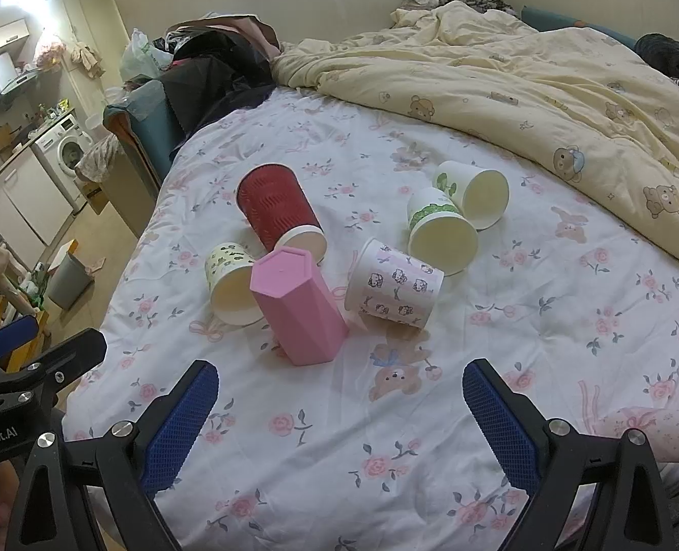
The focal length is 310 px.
the spot at (125, 301) depth estimate - 34.6 cm
the spot at (496, 240) depth estimate - 31.9 cm
the spot at (459, 482) depth estimate - 17.2 cm
the spot at (373, 377) depth estimate - 24.7 cm
the spot at (516, 506) depth estimate - 14.5 cm
the spot at (399, 501) depth estimate - 17.2 cm
the spot at (254, 328) depth from viewpoint - 31.0 cm
